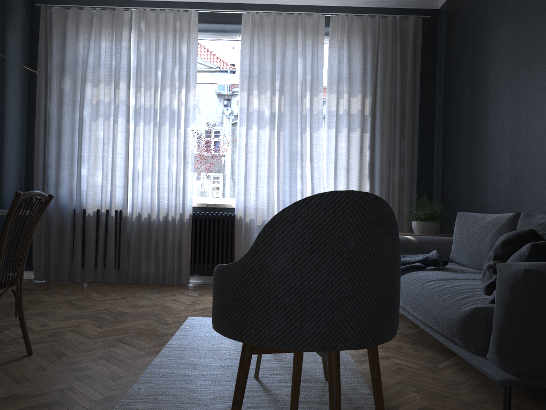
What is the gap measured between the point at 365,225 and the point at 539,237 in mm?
1002

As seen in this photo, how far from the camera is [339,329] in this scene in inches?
52.7

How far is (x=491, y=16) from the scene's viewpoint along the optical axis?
3.75 m

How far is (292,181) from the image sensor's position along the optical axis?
4.72m

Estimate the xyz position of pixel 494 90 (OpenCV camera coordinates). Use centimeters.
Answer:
(172, -94, 366)

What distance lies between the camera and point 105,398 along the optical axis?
1851 mm

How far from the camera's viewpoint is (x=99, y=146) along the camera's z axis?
15.8 feet

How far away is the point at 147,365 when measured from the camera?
225 centimetres

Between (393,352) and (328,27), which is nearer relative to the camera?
(393,352)

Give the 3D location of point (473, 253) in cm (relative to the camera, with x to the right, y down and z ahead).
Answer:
(128, 26, 302)

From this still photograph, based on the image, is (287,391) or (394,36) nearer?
(287,391)

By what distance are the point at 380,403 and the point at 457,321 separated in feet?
1.67

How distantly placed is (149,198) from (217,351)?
8.54ft

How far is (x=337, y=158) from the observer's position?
15.5 ft

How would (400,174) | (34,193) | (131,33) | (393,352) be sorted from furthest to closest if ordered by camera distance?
(131,33) → (400,174) → (393,352) → (34,193)

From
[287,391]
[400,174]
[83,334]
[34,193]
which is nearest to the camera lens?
[287,391]

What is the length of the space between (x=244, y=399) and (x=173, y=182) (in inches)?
126

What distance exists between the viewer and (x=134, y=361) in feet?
7.62

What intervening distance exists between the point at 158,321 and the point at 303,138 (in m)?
2.39

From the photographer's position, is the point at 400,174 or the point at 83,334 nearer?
the point at 83,334

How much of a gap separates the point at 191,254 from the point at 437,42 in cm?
340

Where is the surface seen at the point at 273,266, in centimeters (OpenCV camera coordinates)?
(0, 15, 134)

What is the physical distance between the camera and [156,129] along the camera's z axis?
15.5 feet
